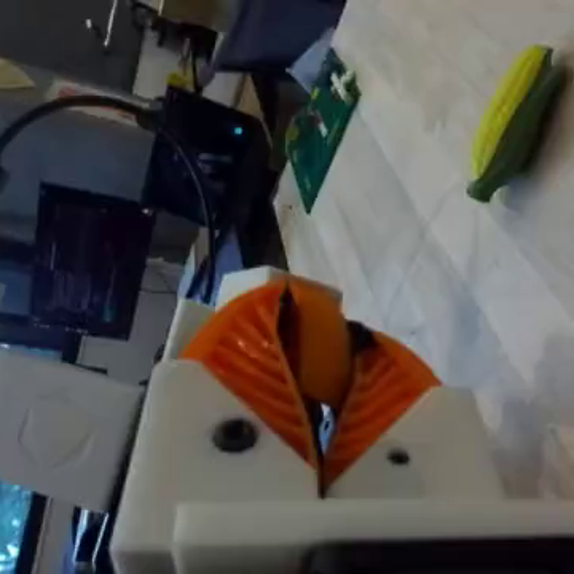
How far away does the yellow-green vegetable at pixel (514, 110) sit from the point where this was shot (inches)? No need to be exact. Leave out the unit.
13
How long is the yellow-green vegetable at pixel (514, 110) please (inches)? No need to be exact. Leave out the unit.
4
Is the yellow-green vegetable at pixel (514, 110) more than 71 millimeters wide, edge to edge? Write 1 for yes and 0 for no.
0
